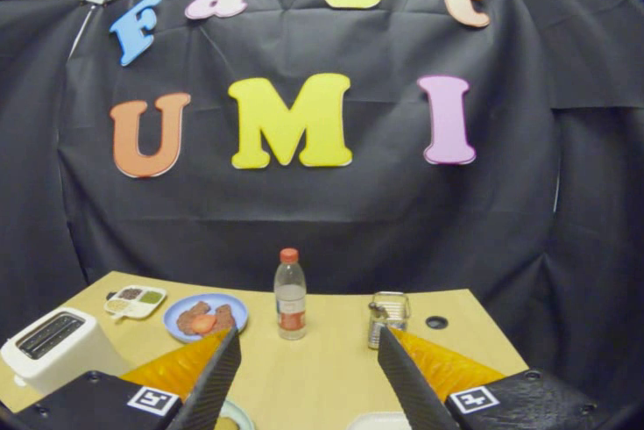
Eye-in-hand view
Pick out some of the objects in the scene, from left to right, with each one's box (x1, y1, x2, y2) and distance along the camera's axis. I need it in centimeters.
- white divided seasoning tray: [103, 284, 166, 322], 63.6 cm
- orange letter: [110, 93, 190, 178], 82.0 cm
- blue plate: [163, 293, 249, 342], 61.8 cm
- yellow letter: [228, 73, 352, 168], 78.1 cm
- clear plastic bottle: [274, 247, 306, 340], 51.6 cm
- metal grater: [368, 291, 410, 349], 53.9 cm

